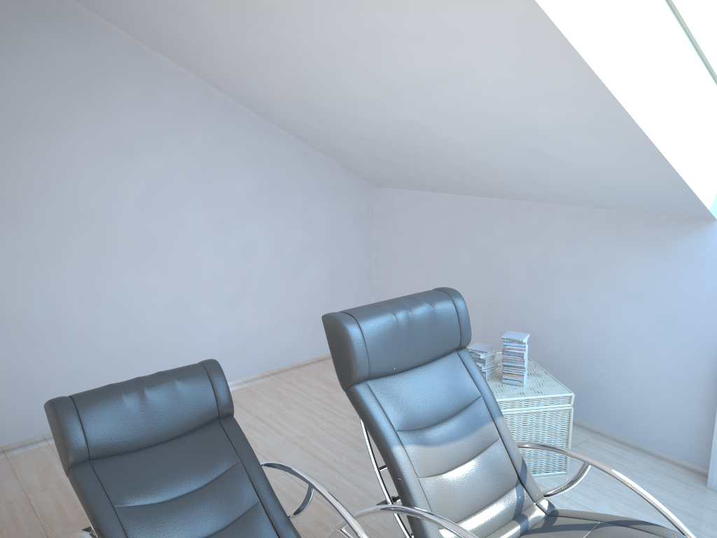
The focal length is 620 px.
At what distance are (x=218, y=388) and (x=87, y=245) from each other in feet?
6.14

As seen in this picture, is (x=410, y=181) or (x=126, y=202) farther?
(x=410, y=181)

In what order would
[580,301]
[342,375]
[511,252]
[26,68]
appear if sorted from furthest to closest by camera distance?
1. [511,252]
2. [580,301]
3. [26,68]
4. [342,375]

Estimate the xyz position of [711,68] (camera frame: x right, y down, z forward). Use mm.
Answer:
(1718, -976, 3020)

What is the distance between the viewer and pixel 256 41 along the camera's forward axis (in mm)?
3374

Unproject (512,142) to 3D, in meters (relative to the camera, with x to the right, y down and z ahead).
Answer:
(0.85, -0.69, 3.41)

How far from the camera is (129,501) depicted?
2374mm

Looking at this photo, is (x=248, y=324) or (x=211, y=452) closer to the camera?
(x=211, y=452)

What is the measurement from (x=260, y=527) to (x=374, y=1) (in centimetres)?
216

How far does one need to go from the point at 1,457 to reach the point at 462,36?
370cm

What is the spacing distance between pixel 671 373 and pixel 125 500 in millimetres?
3090

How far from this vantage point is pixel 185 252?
4.55 m

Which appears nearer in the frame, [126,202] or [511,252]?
[126,202]

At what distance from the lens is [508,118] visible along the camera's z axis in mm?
3133

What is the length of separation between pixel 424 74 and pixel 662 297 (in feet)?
6.51

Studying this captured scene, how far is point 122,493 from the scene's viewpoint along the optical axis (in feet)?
7.83

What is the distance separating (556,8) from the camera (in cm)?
220

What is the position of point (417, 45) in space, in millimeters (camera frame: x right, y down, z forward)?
(261, -988, 2742)

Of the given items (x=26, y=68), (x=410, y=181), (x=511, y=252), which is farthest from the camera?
(x=410, y=181)

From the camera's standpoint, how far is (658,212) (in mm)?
3621

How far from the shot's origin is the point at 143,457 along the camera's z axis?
2.56 m

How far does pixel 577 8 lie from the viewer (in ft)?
7.49

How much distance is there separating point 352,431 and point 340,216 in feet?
6.43
